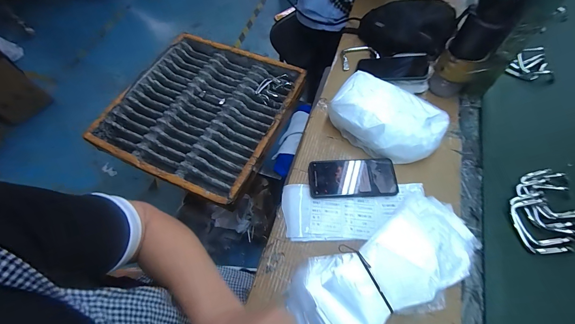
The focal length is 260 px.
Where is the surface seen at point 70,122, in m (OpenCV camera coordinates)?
(-1.291, -0.236, 1.553)

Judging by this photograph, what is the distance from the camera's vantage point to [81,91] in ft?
5.299

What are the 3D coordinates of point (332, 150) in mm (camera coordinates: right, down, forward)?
(95, -25, 556)

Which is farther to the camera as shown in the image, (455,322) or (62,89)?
(62,89)

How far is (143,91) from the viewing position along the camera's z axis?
916 millimetres

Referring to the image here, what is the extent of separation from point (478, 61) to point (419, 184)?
273 millimetres

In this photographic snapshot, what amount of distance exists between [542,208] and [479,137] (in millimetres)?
169

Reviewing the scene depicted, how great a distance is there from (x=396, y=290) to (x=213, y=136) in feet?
2.113

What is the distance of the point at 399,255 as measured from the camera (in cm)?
40.3

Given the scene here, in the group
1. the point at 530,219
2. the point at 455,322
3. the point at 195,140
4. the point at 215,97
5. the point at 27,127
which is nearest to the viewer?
the point at 455,322

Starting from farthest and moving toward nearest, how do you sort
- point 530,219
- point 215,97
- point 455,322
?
point 215,97 > point 530,219 > point 455,322

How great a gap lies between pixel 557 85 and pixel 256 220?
102.1cm

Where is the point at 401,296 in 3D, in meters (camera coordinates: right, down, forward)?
(0.170, 0.201, 0.391)

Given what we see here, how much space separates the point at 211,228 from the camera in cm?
115.2

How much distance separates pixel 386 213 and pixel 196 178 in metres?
0.544

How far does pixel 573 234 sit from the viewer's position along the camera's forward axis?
1.428 ft

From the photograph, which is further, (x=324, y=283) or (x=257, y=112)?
(x=257, y=112)

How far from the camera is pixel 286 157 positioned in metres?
0.851

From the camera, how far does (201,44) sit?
102.7 centimetres

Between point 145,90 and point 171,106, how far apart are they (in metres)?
0.132

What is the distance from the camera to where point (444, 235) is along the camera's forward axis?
0.436 metres

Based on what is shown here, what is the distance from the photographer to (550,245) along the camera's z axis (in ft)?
1.412

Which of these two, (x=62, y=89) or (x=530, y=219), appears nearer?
(x=530, y=219)
